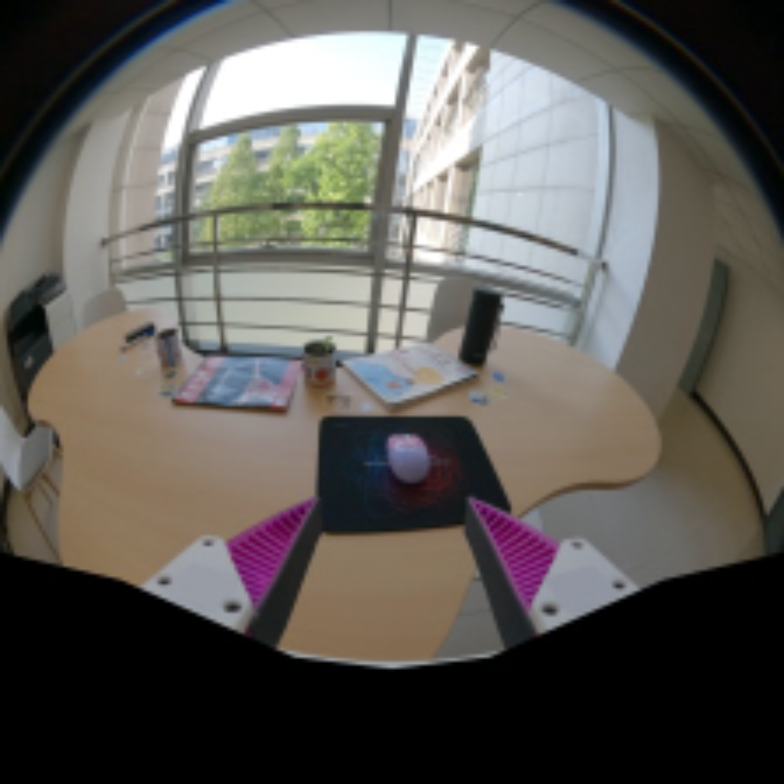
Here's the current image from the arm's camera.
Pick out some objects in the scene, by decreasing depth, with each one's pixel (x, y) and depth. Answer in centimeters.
- white chair: [449, 309]; 148.5 cm
- white magazine: [414, 372]; 74.0 cm
- black cylindrical speaker: [484, 306]; 74.0 cm
- mug: [169, 355]; 63.7 cm
- red magazine: [243, 383]; 62.8 cm
- mug: [320, 369]; 62.0 cm
- white computer mouse: [407, 456]; 46.0 cm
- black mouse pad: [358, 491]; 44.1 cm

